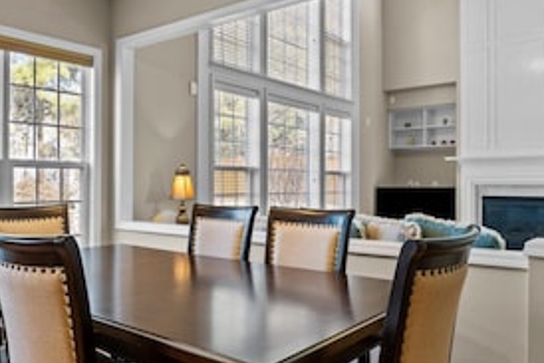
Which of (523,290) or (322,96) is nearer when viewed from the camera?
(523,290)

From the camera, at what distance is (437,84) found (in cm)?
770

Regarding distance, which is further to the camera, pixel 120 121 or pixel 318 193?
pixel 318 193

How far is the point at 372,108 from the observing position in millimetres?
7858

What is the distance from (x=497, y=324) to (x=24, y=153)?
10.8 feet

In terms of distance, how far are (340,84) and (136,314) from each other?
6087 mm

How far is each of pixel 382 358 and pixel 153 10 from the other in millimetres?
3395

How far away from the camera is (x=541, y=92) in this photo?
637 centimetres

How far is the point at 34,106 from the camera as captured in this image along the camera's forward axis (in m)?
3.81

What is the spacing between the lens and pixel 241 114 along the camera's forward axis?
17.9 feet

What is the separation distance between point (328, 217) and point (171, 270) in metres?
0.77

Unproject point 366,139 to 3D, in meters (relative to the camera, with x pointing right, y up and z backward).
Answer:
(1.39, 0.62, -7.73)

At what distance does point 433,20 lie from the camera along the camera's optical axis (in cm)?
766

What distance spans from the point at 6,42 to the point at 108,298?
261 cm

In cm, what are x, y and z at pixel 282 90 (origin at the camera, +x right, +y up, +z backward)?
(11, 107, -599)

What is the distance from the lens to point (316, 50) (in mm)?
6691

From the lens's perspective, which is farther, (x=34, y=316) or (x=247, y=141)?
(x=247, y=141)

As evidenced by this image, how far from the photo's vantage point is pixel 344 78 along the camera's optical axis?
732 centimetres

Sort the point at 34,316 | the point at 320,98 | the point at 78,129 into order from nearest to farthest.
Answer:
the point at 34,316
the point at 78,129
the point at 320,98

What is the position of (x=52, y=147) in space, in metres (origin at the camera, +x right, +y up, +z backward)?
(-1.72, 0.26, -3.93)

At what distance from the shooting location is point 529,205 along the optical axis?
6522mm

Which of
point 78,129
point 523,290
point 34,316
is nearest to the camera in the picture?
point 34,316

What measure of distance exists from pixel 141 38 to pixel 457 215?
4.96 metres
